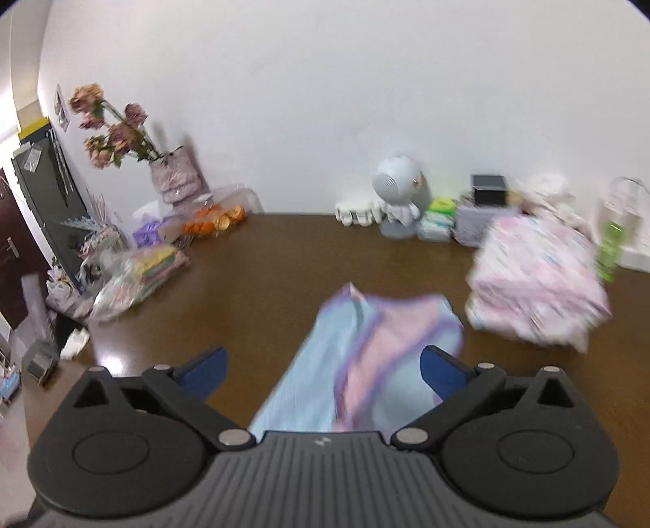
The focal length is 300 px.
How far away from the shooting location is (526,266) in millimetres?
250

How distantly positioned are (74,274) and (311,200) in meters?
2.820

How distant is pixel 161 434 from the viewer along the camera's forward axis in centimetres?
5.2

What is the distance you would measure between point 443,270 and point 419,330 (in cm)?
12.6

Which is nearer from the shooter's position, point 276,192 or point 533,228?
point 533,228

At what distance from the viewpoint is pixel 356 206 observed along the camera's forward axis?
1.932 feet

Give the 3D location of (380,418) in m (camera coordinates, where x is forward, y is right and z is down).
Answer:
(0.263, 0.051, 0.134)

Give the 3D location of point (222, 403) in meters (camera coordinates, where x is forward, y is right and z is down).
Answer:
(0.327, -0.124, 0.152)

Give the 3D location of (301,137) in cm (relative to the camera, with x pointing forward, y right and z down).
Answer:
(59.1, -5.2, -29.2)

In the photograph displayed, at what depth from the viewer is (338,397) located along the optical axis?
0.284m

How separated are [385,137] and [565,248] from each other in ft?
1.185

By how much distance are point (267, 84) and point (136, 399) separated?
65.1 centimetres

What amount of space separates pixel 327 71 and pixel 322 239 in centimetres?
32.3

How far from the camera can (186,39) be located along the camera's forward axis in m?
0.546

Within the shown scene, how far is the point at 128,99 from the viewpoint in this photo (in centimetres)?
83.4

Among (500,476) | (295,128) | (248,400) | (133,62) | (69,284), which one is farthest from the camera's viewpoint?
(69,284)

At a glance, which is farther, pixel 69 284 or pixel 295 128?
pixel 69 284

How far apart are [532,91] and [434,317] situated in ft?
1.173

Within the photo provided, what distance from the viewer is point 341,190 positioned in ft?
2.032

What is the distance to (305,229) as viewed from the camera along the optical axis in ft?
2.072

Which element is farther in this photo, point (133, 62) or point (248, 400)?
point (133, 62)

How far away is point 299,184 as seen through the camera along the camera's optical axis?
0.670 metres

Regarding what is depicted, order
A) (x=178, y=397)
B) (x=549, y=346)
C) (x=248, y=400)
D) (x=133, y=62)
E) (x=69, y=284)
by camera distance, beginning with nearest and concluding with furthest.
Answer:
1. (x=178, y=397)
2. (x=549, y=346)
3. (x=248, y=400)
4. (x=133, y=62)
5. (x=69, y=284)
